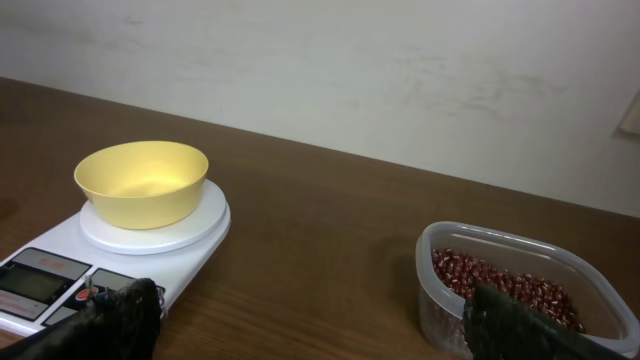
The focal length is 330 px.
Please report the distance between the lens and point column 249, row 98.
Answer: 63.6 cm
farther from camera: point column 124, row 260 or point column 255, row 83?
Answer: point column 255, row 83
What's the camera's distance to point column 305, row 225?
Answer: 41.5 cm
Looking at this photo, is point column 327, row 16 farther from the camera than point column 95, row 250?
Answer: yes
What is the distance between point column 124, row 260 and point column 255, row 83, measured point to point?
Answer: 42.1 cm
